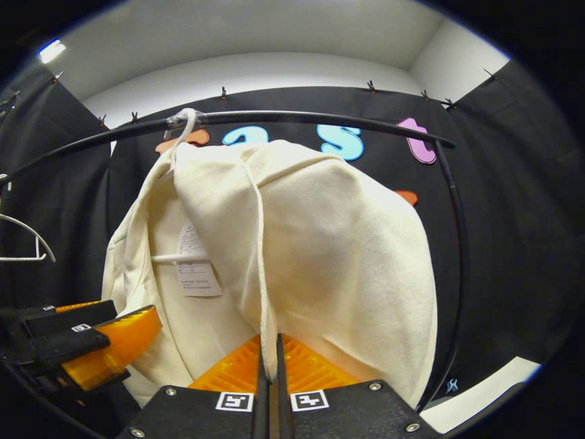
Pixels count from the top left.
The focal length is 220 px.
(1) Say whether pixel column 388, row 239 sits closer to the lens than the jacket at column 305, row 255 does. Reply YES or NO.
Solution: YES.
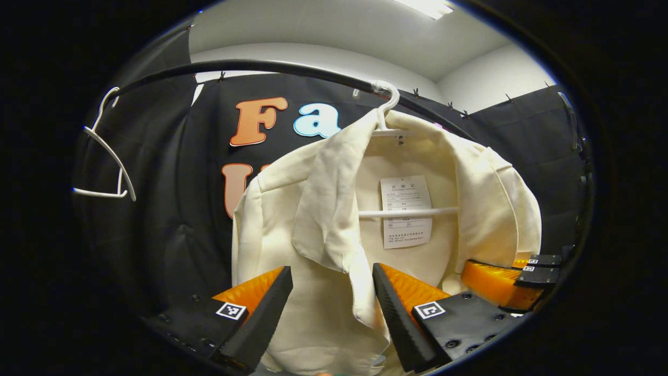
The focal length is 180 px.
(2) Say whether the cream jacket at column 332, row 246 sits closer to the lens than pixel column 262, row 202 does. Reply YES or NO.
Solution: YES.
